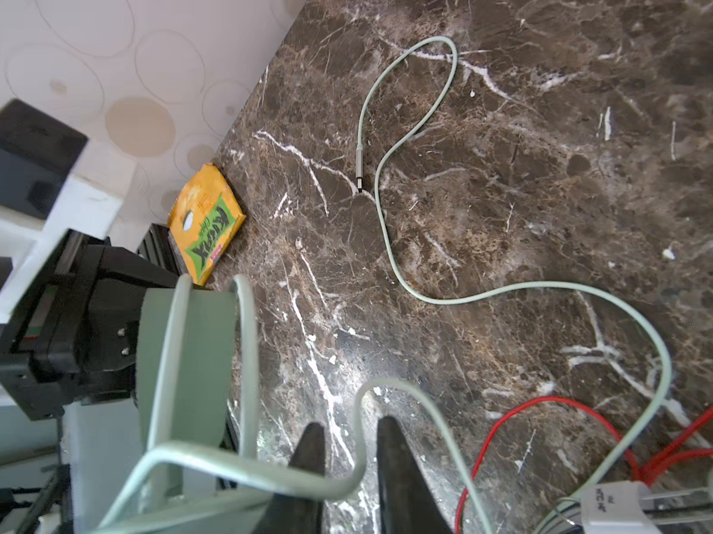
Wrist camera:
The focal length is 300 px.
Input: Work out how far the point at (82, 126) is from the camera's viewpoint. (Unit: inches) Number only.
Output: 18.8
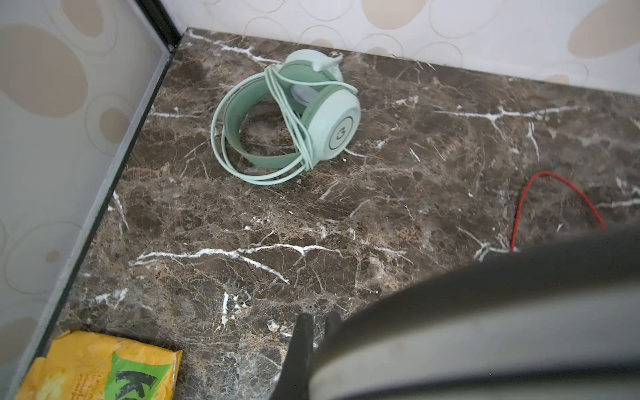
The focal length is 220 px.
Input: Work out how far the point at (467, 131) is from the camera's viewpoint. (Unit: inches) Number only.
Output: 15.3
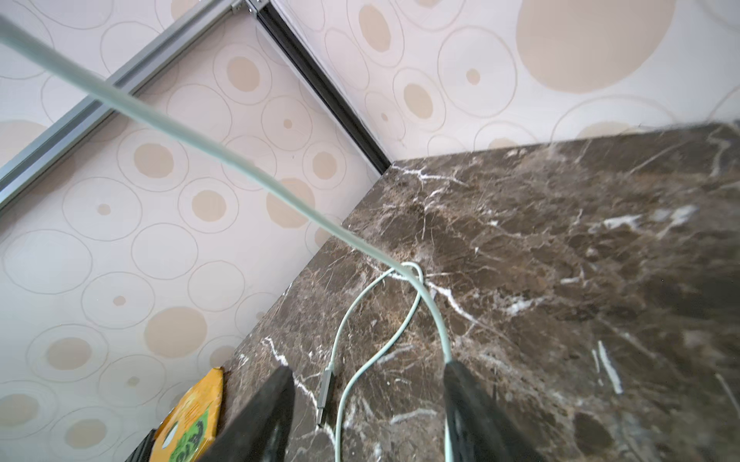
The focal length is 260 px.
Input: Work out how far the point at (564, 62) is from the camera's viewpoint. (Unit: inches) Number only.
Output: 9.2
